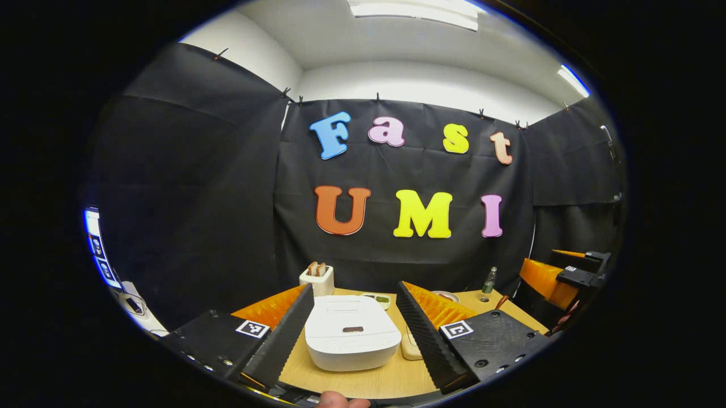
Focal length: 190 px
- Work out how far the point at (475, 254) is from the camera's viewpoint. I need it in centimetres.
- 87.3 cm
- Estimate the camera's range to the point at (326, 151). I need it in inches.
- 39.5 in
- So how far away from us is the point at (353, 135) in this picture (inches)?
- 39.3 in
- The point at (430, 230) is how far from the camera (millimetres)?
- 936 mm
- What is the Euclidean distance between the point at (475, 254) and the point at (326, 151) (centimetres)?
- 110.7 cm
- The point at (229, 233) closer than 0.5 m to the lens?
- no
